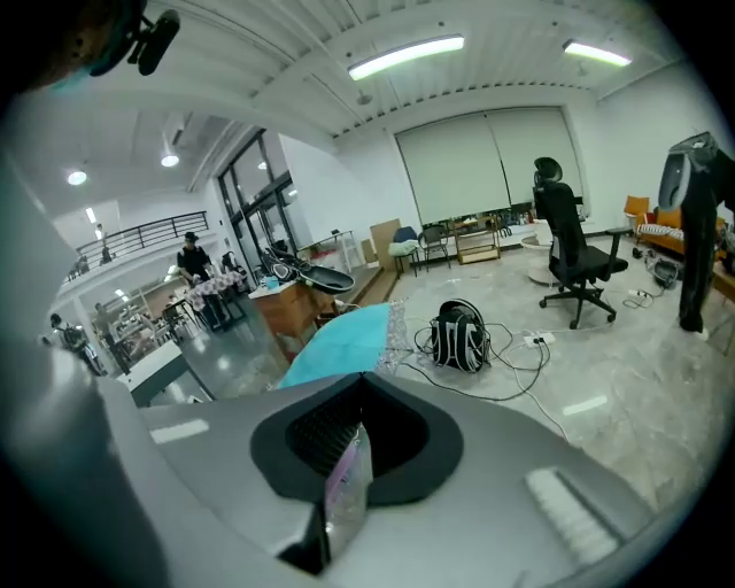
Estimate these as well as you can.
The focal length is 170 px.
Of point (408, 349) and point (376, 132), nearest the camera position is point (408, 349).
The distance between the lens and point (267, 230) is 4.68 m.
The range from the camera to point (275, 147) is 3.60 m.
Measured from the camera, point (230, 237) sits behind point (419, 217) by 1.98 m.
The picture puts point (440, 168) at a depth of 2.62 m.
